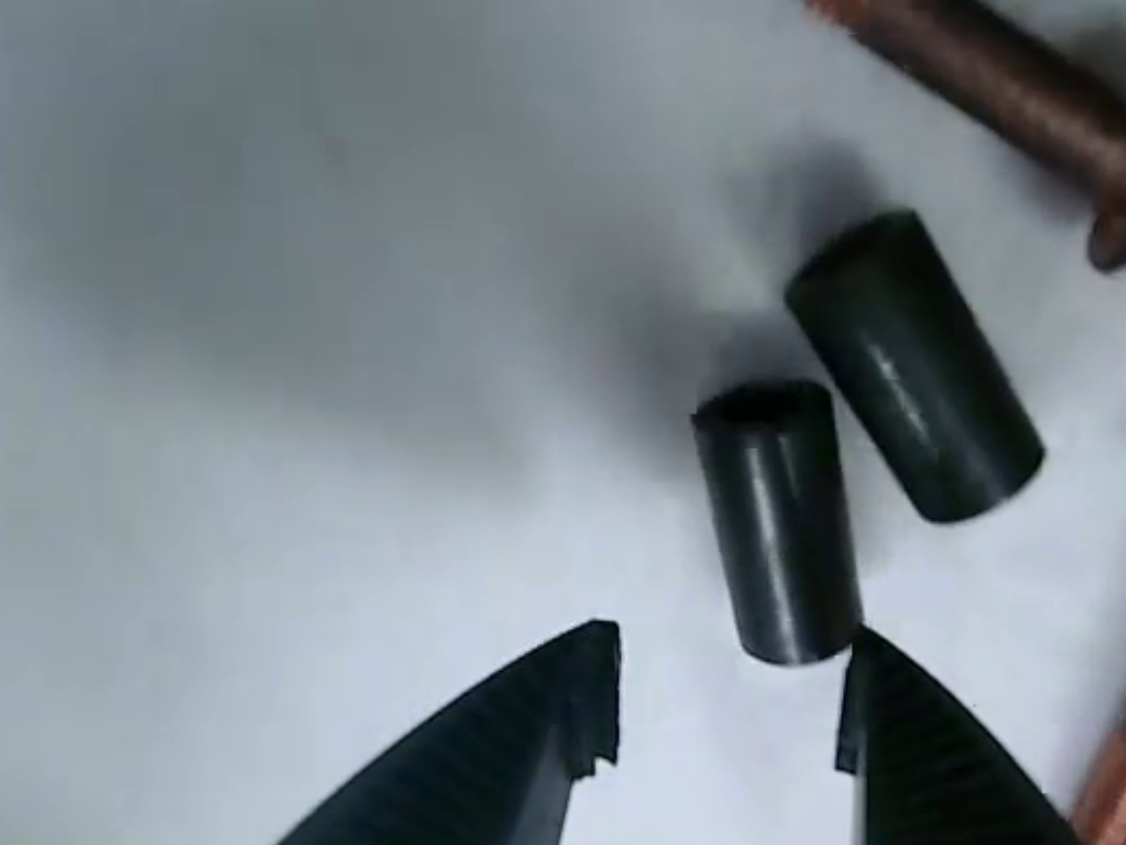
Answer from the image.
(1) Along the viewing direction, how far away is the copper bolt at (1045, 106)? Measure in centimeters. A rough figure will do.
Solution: Approx. 10 cm.
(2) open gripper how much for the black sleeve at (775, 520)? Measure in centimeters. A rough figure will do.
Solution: Approx. 2 cm.
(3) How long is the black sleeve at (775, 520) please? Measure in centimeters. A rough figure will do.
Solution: Approx. 4 cm.
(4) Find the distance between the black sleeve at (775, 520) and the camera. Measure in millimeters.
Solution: Approx. 121 mm.
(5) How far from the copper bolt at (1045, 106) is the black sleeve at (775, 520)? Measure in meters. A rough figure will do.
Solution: Approx. 0.05 m.
